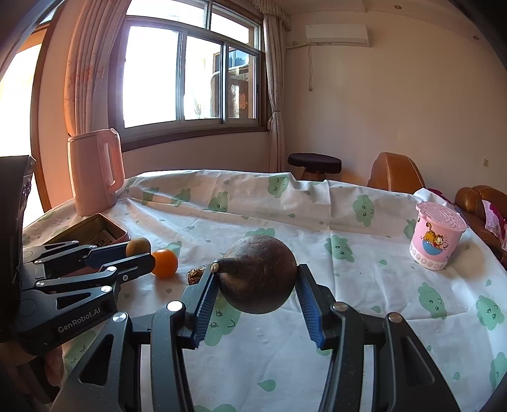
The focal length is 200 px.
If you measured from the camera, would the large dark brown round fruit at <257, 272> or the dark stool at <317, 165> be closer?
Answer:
the large dark brown round fruit
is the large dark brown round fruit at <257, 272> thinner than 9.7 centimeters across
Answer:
yes
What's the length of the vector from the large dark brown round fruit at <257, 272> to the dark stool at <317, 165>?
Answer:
approx. 192 centimeters
